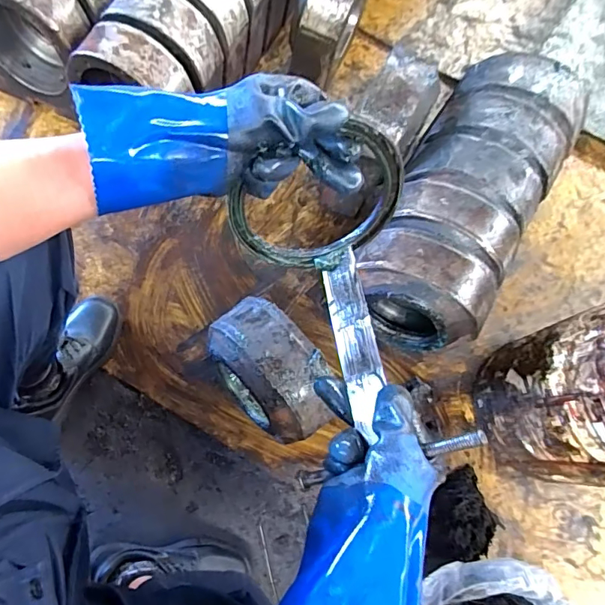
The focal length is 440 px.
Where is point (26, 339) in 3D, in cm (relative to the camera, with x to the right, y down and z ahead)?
(-28.8, 4.0, 41.2)

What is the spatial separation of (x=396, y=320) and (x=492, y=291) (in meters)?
0.16

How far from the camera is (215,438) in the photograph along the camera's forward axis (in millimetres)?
757

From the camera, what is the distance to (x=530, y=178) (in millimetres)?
800

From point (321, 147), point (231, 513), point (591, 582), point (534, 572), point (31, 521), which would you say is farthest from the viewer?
point (591, 582)

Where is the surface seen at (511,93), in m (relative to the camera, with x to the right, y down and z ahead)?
(0.309, -0.313, 0.843)

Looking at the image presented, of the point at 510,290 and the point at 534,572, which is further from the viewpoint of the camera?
the point at 510,290

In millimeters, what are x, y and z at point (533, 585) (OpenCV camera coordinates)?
(306, 393, 625)

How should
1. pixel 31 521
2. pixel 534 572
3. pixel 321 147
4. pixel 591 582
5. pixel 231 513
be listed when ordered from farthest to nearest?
1. pixel 591 582
2. pixel 231 513
3. pixel 534 572
4. pixel 321 147
5. pixel 31 521

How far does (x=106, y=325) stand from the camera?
0.73 meters

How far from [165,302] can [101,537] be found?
43.6cm

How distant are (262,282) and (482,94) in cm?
46.4

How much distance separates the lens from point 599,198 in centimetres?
110.7

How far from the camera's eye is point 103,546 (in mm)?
621

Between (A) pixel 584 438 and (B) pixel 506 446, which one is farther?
(B) pixel 506 446

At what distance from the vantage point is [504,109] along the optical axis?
82.7 centimetres

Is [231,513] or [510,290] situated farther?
[510,290]

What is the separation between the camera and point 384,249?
2.401ft

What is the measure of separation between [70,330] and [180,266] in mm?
247

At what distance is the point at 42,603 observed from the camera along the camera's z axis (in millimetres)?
252

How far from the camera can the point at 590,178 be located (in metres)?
1.11

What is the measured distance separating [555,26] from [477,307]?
833 millimetres

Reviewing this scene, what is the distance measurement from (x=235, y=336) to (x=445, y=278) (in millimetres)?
311
